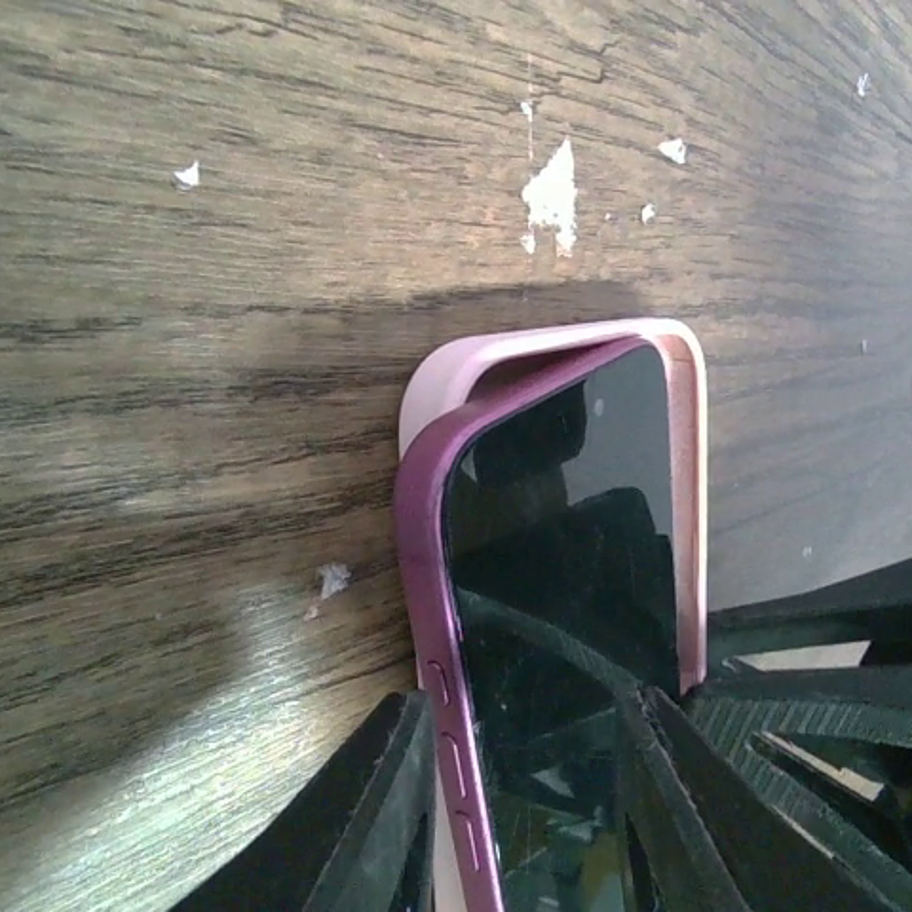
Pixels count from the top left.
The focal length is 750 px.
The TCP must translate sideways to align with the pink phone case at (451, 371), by 1.1 cm left.
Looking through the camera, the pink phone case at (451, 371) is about 11.6 cm away.
